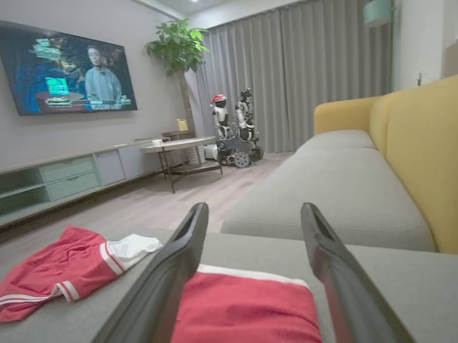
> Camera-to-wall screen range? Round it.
The wall screen sits about 2.1 m away.
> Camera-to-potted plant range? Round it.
The potted plant sits about 3.1 m away.
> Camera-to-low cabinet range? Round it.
The low cabinet sits about 1.7 m away.
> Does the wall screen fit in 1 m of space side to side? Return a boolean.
True
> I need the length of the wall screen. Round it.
1.2 m or so.
